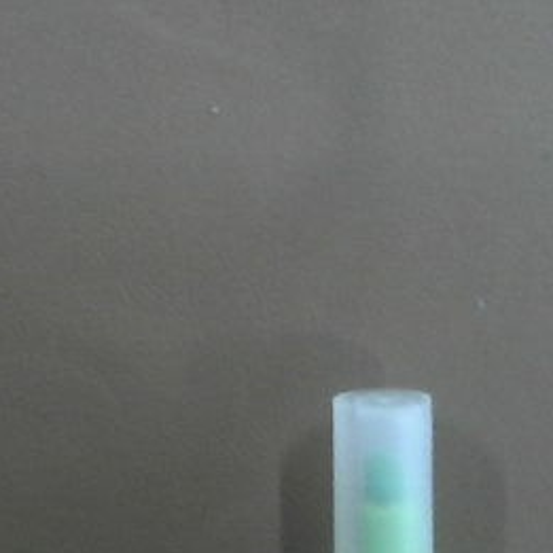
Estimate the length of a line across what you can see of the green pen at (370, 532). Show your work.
Physical size ≈ 1.5 cm
Opposite edges: (335, 532), (431, 532)
Size in the image = 431 - 335 = 96 px
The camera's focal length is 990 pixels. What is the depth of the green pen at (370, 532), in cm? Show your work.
Depth = focal length × physical size / size in the image = 990 × 1.5 / 96 = 15.5 cm
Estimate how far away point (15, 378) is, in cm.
16.7
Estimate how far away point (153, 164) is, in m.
0.17
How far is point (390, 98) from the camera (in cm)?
17.2
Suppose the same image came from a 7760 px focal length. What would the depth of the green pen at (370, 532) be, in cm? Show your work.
Depth = focal length × physical size / size in the image = 7760 × 1.5 / 96 = 121.2 cm
